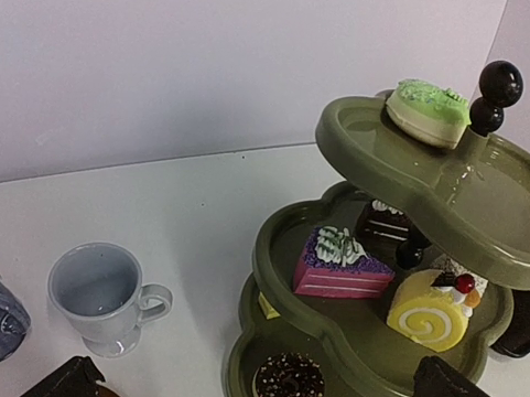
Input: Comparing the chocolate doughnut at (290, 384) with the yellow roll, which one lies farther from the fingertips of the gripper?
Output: chocolate doughnut
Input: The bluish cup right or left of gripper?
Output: left
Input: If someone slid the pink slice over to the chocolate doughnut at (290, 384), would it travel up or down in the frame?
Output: down
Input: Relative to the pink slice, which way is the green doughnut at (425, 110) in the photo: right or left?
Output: right
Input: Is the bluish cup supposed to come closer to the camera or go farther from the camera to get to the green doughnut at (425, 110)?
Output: closer
